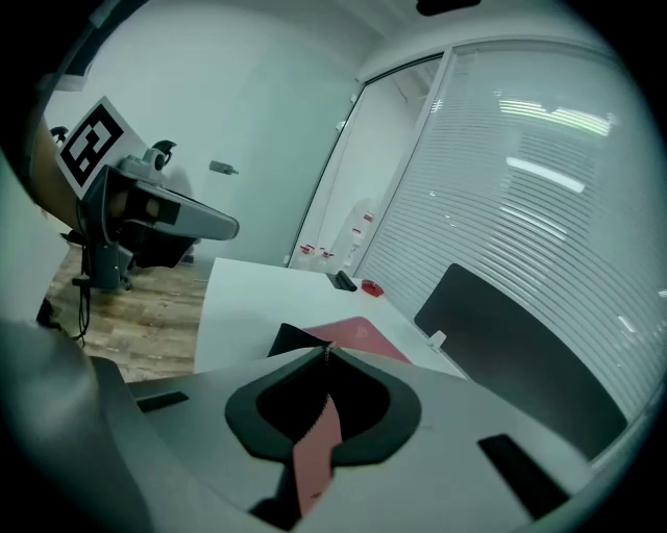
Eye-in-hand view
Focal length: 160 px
Operator: How far away does the point at (477, 299) sit from the point where this was shot? Answer in a sentence.
Robot: The camera is 1.1 feet from the point at (477, 299).
Operator: Let me know how far beyond the point at (330, 143) the point at (387, 135) sits along the viewing direction. Answer in a sentence.
Robot: It's 1.1 feet farther away.
Operator: How far into the scene is the point at (249, 229), counting from the camera? Tell me briefly.
Robot: Roughly 4.4 feet.
Operator: Give the depth of the point at (445, 323) relative to the camera. Tell me briefly.
Robot: Approximately 1.4 feet.
Operator: Need depth of the point at (286, 170) from the camera. Answer in a sentence.
Robot: The depth is 4.0 feet.
Operator: What distance is the point at (365, 183) from the camera at? Tell me briefly.
Robot: About 6.1 feet from the camera.
